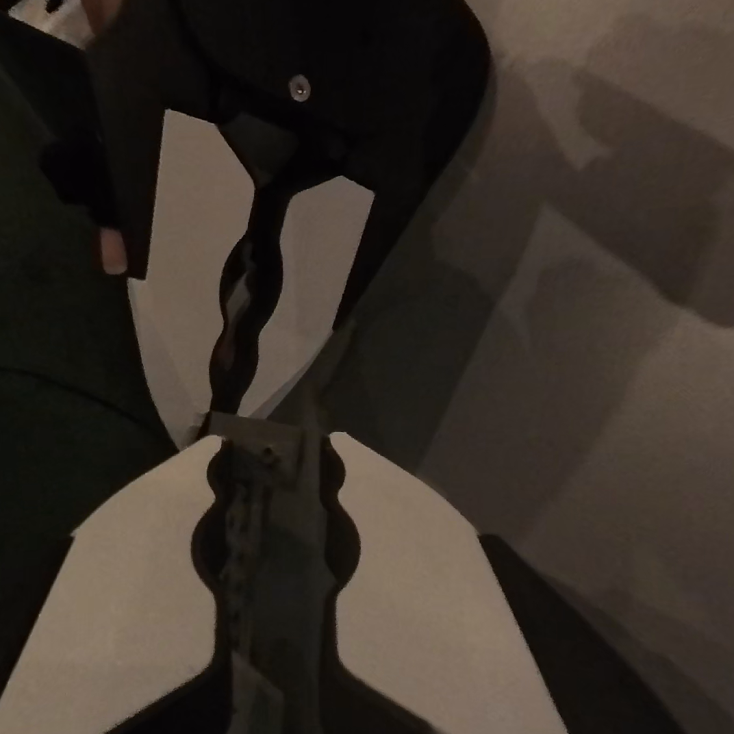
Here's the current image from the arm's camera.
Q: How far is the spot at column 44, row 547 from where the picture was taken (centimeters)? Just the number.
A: 20.1
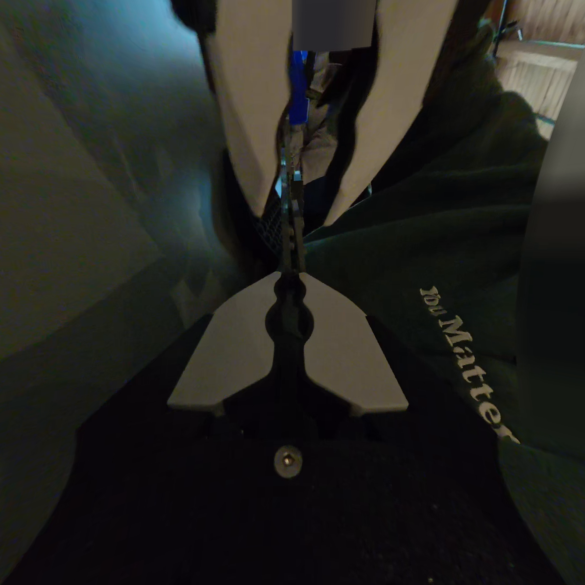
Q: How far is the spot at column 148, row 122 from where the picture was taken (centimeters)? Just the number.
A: 15.8
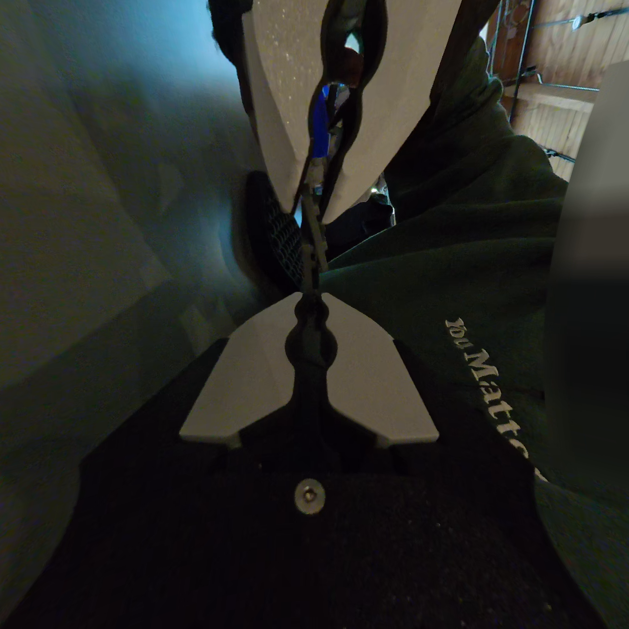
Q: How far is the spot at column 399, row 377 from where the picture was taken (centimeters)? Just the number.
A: 8.0
